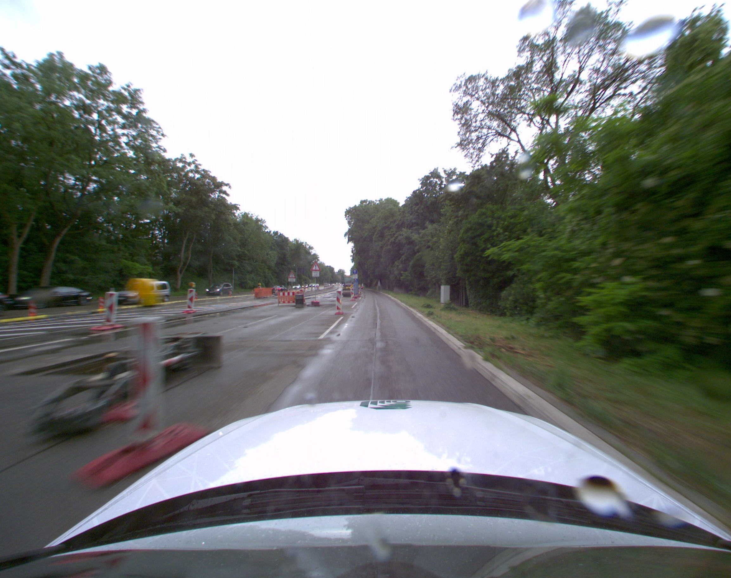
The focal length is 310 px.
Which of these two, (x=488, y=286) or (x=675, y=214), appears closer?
(x=675, y=214)

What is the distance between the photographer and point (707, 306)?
13.5ft

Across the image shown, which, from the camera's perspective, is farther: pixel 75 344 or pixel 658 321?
pixel 75 344

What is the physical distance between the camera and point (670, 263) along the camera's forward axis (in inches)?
191

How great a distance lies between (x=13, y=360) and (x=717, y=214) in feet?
41.8

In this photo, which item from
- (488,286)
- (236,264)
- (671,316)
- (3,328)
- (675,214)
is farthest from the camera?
(236,264)

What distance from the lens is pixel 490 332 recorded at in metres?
8.28

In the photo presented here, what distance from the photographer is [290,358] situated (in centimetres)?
662

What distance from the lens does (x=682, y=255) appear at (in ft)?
15.4

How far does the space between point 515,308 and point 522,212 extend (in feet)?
15.5

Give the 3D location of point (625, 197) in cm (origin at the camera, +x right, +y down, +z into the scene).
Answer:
(557, -192, 626)

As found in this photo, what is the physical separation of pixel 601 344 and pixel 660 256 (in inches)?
68.7

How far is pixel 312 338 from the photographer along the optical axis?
8.90 metres

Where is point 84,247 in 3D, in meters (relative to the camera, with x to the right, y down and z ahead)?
(-23.18, -3.45, 26.72)

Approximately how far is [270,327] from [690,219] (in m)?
11.3

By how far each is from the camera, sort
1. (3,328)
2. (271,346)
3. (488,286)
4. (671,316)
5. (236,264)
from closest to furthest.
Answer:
(671,316)
(271,346)
(3,328)
(488,286)
(236,264)

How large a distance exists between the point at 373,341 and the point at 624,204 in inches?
247

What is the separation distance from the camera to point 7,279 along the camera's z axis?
22.8 metres

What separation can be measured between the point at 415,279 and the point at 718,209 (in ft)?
102

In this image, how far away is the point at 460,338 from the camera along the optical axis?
7671 millimetres

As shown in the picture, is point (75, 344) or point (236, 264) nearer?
point (75, 344)

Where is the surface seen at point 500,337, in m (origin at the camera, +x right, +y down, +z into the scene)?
(3.41, 1.20, 7.59)

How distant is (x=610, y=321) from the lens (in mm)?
5131
